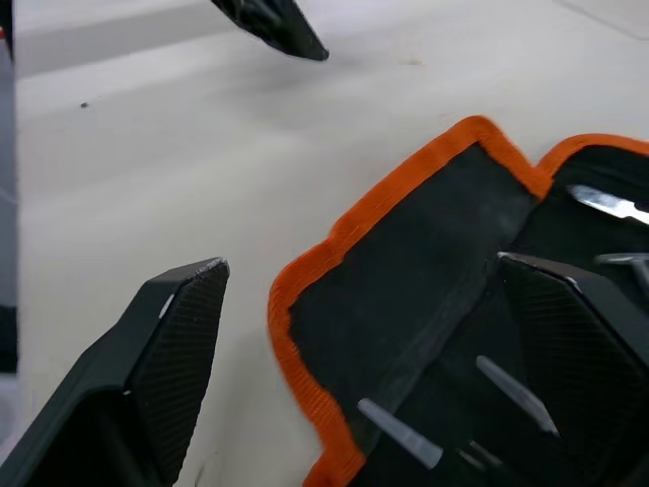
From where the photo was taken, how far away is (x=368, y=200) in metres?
0.155

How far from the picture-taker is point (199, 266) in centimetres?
8.8

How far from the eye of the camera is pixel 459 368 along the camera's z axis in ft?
0.404

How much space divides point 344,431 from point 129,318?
0.074 metres

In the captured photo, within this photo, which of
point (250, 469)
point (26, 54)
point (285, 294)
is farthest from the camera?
point (26, 54)

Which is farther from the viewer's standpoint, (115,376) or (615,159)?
(615,159)

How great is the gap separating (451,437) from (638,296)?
0.286ft

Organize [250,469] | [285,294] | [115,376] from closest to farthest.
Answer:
[115,376], [250,469], [285,294]

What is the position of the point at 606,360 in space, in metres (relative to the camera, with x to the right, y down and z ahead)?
(0.045, 0.019, 0.062)

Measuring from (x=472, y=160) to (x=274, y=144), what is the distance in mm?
95

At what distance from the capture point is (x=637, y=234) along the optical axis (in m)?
0.152

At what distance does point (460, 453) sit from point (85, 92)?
26.9cm

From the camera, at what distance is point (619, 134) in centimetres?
19.0

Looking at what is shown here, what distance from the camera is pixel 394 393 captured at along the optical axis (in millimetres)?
120

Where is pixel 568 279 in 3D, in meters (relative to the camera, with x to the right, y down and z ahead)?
(0.045, 0.007, 0.073)

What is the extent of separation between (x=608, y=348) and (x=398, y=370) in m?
0.069

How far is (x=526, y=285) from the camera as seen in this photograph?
0.087 metres

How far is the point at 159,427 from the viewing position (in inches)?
2.48

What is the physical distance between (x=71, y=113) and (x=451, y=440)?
25.1 centimetres

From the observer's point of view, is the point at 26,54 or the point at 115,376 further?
the point at 26,54

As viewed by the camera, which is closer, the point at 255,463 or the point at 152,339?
the point at 152,339

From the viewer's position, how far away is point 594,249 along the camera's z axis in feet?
0.499

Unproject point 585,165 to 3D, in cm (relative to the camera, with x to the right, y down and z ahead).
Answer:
(11.6, -3.3, 17.4)
